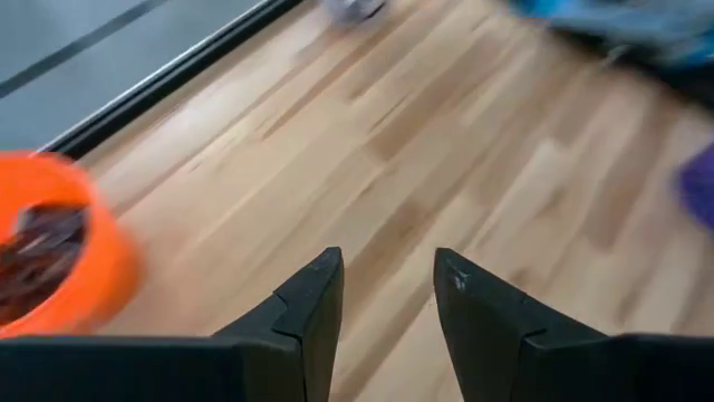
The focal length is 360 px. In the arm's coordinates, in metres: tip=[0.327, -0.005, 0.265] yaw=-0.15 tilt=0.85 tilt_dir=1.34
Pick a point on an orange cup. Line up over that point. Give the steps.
Orange cup: pixel (40, 178)
Going straight down, the gripper lands at: (344, 358)
Gap right in the picture: about -0.267 m
Gap up in the picture: about 0.128 m
Picture right, in the arm's axes = (cos(yaw), sin(yaw)) = (cos(-0.15), sin(-0.15)) = (0.989, -0.149)
Picture up, in the arm's axes = (-sin(yaw), cos(yaw)) = (0.149, 0.989)
Move = gap right * picture right + gap up * picture up = -0.267 * (0.989, -0.149) + 0.128 * (0.149, 0.989) = (-0.245, 0.166) m
New position = tip + move = (0.327, -0.005) + (-0.245, 0.166) = (0.082, 0.161) m
Length of the move = sqrt((-0.245)^2 + 0.166^2) = 0.296 m
Lined up already (within 0.02 m)? 0.296 >= 0.02, so no
